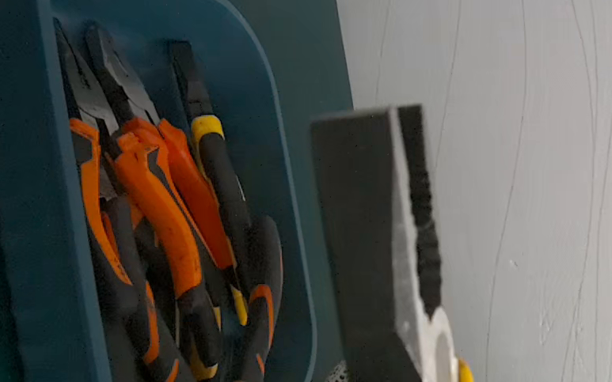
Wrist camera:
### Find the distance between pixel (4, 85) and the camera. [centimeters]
roughly 27.9 cm

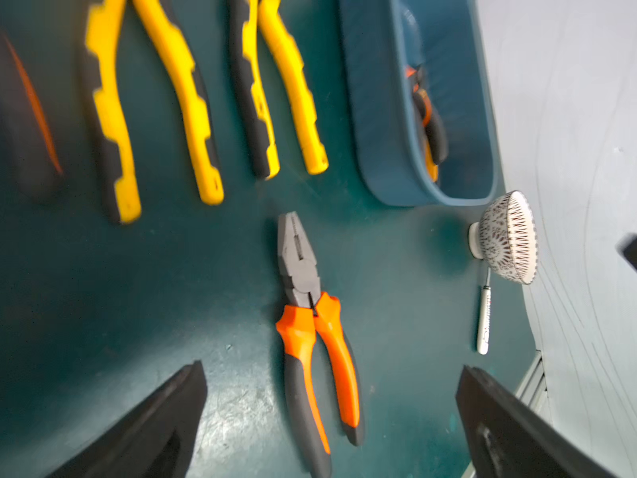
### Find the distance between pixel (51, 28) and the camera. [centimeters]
roughly 12.1 cm

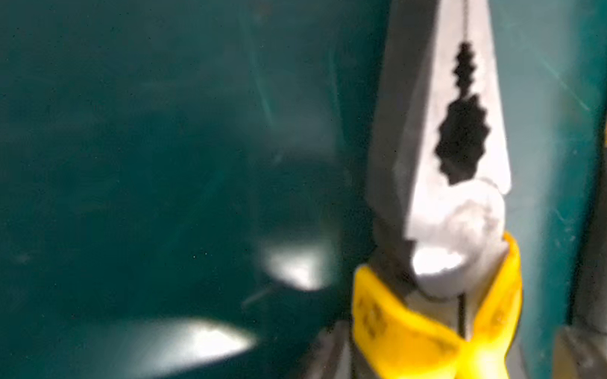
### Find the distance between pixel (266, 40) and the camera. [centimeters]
roughly 7.6 cm

